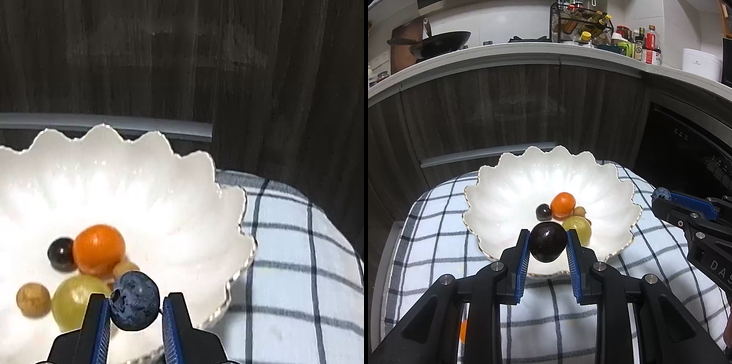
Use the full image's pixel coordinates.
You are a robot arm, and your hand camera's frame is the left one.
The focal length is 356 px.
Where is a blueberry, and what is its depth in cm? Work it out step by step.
Pixel: (135, 302)
Edge pixels: (135, 270), (135, 332)
Apparent size = 332 - 270 = 62 px
Physical size: about 2.1 cm
Depth = focal length * physical size / apparent size = 356 * 2.1 / 62 = 12.1 cm
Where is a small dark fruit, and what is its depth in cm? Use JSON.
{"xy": [62, 254], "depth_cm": 29.8}
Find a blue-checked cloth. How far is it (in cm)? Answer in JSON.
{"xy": [304, 273], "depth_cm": 29.8}
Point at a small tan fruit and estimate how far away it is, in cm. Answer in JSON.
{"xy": [33, 300], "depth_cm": 26.0}
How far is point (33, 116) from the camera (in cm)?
69.8
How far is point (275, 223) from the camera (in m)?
0.350
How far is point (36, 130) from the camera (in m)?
0.714
